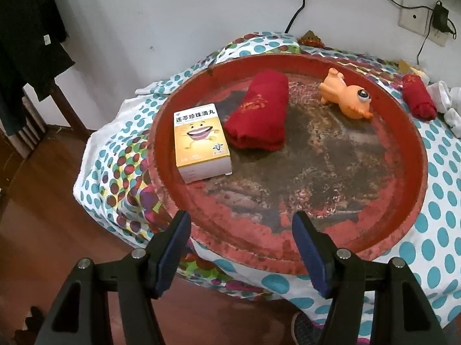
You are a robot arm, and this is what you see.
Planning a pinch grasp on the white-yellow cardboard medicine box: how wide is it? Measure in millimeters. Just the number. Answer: 50
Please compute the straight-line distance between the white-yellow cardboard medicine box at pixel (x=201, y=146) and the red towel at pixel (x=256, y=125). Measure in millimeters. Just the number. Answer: 55
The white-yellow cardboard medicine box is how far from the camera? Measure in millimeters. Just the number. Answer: 188
